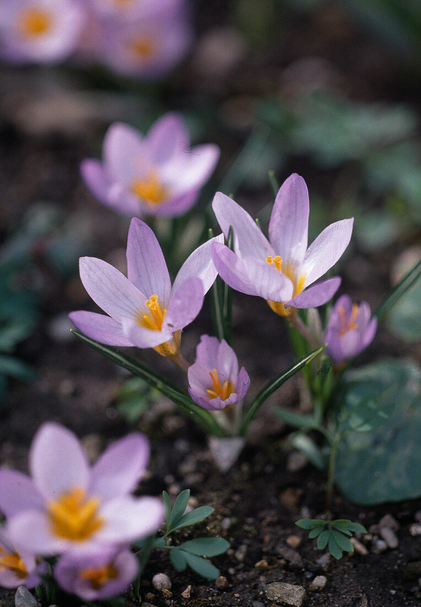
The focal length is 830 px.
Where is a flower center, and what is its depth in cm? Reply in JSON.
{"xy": [74, 516], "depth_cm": 23.5}
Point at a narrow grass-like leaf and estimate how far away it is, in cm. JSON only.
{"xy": [274, 388], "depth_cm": 27.8}
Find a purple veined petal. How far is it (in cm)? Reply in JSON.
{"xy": [291, 220], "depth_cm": 27.6}
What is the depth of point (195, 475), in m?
0.318
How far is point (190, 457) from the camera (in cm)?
32.7
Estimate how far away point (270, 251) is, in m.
0.276
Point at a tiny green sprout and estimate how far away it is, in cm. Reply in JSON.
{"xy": [332, 534], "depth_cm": 26.8}
